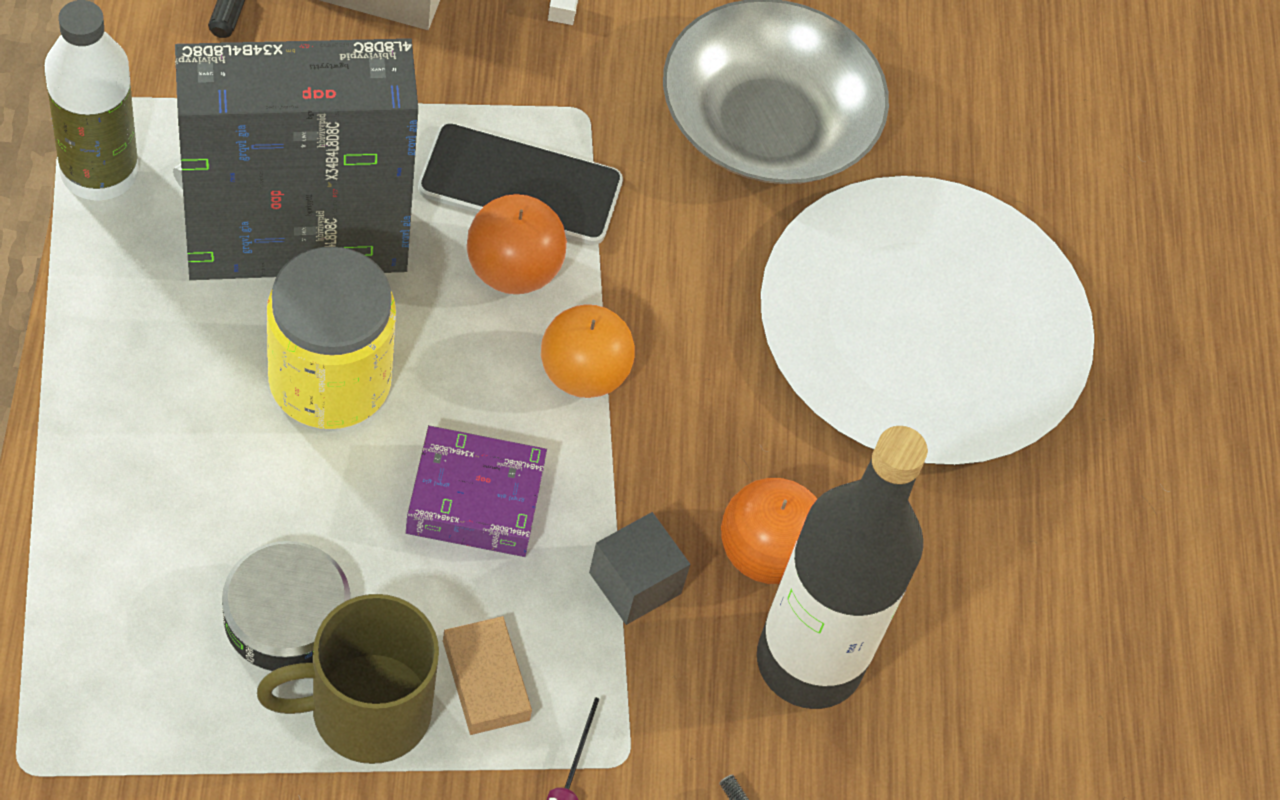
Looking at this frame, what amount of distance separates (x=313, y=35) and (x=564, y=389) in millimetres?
378

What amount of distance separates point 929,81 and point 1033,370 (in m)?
0.28

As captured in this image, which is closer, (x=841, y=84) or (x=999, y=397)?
(x=999, y=397)

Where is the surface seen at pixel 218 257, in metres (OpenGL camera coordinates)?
(-0.303, 0.103, -1.765)

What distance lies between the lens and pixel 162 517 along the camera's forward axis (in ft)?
5.54

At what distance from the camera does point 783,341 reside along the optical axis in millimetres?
1807

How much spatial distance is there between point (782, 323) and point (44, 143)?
1.30m

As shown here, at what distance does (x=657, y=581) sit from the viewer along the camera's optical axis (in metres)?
1.66

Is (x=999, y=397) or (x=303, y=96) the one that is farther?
(x=999, y=397)

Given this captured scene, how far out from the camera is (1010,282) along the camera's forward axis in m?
1.87

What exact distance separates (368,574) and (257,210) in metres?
0.27

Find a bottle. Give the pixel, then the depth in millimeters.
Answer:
(845,578), 1514 millimeters

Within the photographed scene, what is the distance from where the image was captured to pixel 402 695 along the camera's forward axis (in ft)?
5.38

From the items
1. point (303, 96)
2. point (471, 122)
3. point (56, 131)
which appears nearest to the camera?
point (303, 96)

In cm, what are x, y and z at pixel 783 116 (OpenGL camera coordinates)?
(11.3, 22.2, -192.4)

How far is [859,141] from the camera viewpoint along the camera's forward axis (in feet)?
6.22

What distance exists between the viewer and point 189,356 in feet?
5.76

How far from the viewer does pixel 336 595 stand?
1638 mm
